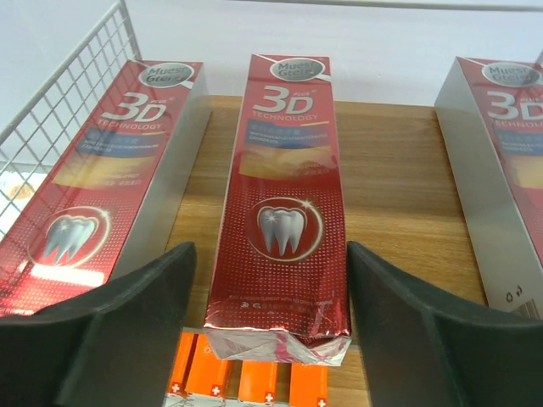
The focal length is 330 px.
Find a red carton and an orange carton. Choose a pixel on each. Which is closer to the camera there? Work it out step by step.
Red carton: at (277, 307), depth ≈ 12.2 cm
Orange carton: at (308, 377), depth ≈ 32.8 cm
Compare the depths: 12.2 < 32.8
Closer to the camera: red carton
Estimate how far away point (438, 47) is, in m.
0.354
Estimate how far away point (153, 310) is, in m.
0.097
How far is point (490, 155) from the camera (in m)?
0.174
